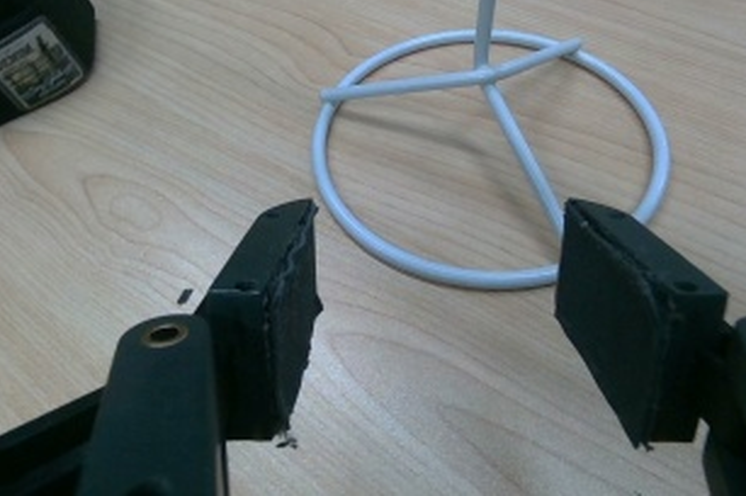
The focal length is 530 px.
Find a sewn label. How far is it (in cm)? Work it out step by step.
Location: (30, 64)
Edge pixels: (0, 89), (63, 43)
Apparent span = sqrt((63 - 0)**2 + (89 - 43)**2) = 78 px
True span ~ 3.2 cm
Depth = focal length * true span / apparent span = 530 * 3.2 / 78 = 21.7 cm
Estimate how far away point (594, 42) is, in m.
0.245
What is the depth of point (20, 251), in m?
0.190
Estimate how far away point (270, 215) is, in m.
0.097
